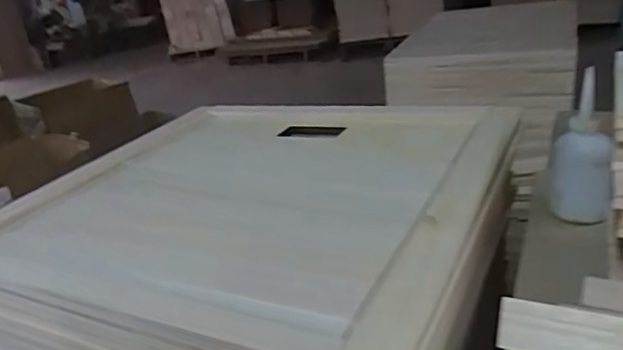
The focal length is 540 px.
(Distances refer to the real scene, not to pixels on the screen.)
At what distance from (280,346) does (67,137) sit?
5.833 feet

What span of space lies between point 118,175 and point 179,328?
0.330 metres

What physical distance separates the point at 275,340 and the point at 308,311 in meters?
0.037

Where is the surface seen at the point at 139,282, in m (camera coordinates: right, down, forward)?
(-0.138, 0.086, 0.428)

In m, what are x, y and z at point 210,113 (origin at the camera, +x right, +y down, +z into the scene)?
(-0.159, -0.097, 0.838)

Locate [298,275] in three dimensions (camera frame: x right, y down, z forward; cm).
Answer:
(-1.0, 7.6, 40.6)

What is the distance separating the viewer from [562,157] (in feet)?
1.984

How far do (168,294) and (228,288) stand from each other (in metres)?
0.046

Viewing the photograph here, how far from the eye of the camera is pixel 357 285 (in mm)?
379

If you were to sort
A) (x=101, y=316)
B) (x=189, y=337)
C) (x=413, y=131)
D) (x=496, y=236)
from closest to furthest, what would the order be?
(x=189, y=337), (x=101, y=316), (x=496, y=236), (x=413, y=131)

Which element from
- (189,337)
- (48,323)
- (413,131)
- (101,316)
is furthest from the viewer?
(413,131)

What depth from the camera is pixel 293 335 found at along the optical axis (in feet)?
1.108

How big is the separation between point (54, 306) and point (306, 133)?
0.395m

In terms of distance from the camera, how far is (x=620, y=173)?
1.320 ft

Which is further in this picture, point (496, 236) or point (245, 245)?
point (496, 236)

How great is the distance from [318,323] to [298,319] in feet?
0.045

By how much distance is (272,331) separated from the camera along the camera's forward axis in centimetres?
34.2

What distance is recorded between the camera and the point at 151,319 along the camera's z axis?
37.3cm

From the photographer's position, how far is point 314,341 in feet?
1.091

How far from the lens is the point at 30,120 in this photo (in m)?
2.143

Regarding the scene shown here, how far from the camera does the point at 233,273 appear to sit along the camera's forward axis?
0.419 m

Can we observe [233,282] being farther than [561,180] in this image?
No

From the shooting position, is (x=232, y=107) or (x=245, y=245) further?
(x=232, y=107)
